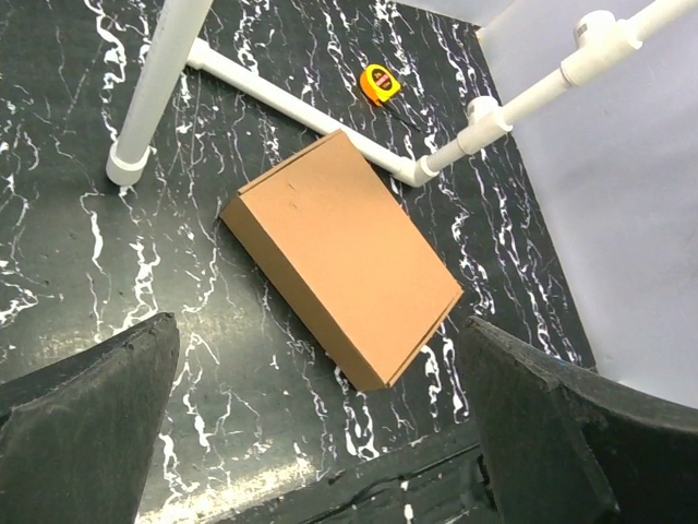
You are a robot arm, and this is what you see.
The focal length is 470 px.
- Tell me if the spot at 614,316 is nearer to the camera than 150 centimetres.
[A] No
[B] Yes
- B
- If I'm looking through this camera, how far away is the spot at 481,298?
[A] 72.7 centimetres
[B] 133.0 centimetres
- A
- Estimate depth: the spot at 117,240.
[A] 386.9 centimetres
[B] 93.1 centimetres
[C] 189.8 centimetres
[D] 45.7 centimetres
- D
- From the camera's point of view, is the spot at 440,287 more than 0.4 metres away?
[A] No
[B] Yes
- B
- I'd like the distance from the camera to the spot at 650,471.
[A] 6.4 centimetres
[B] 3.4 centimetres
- A
